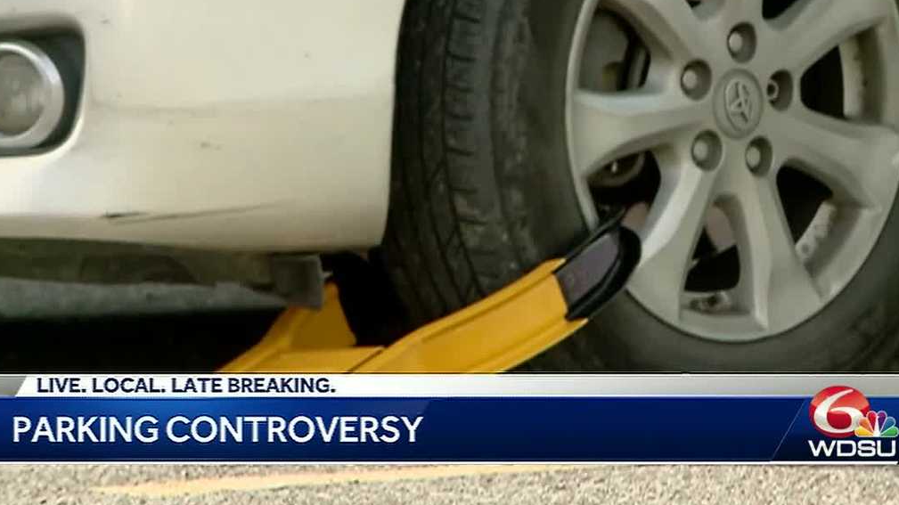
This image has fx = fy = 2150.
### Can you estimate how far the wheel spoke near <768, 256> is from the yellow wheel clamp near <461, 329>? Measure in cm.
35.8 cm

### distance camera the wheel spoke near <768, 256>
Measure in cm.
214.2 cm

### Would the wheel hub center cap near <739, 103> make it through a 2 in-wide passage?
No

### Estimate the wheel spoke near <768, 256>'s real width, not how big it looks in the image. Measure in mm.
53 mm

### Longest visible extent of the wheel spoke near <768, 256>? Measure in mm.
158 mm

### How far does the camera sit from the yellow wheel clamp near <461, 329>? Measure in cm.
196.8 cm

